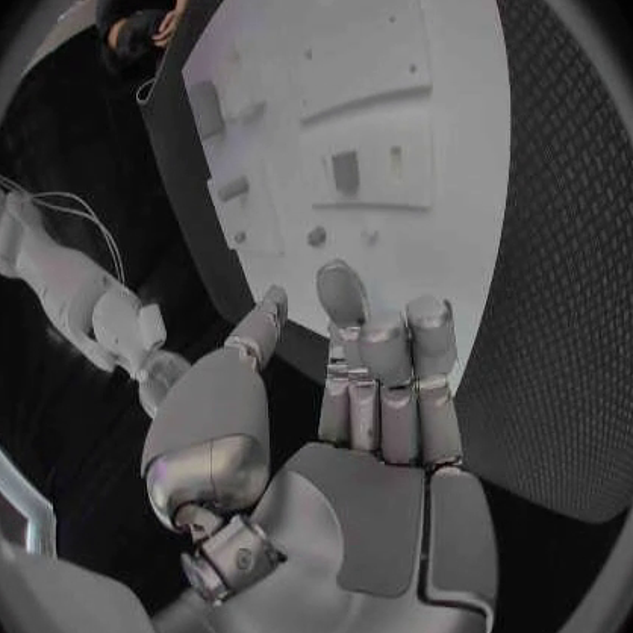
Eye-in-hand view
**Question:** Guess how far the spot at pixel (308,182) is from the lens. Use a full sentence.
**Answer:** The spot at pixel (308,182) has a depth from the camera of 7.2 inches.

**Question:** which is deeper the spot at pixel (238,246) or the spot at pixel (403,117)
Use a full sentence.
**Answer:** Of the spot at pixel (238,246) and the spot at pixel (403,117), the more remote from the camera is the spot at pixel (238,246).

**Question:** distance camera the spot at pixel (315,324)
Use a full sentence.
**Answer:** The distance from the camera to the spot at pixel (315,324) is 12.0 inches.

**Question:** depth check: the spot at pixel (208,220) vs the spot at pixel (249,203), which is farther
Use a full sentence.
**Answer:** From the camera's viewpoint, the farther of the spot at pixel (208,220) and the spot at pixel (249,203) is the spot at pixel (208,220).

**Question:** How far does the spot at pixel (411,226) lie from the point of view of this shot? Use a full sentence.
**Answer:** The image puts the spot at pixel (411,226) at a depth of 5.8 inches.

